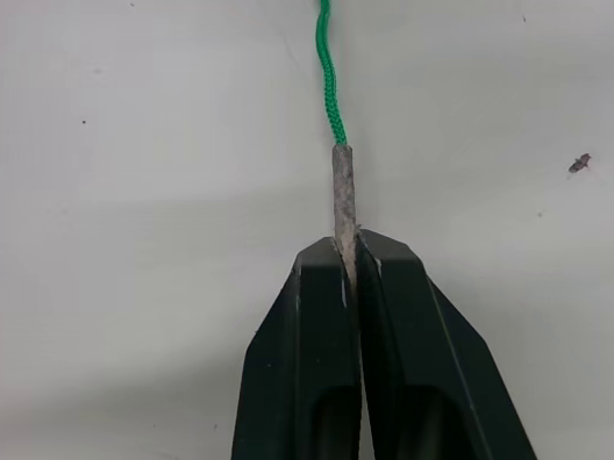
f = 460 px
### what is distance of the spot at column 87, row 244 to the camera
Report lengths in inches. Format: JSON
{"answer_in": 4.0}

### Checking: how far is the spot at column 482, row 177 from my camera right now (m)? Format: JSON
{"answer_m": 0.111}

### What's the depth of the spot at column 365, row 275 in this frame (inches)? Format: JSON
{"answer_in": 3.3}

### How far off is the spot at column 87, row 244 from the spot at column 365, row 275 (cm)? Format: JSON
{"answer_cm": 6.3}

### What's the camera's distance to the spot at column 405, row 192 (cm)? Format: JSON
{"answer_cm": 10.8}

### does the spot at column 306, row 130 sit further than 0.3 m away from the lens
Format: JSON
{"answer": false}

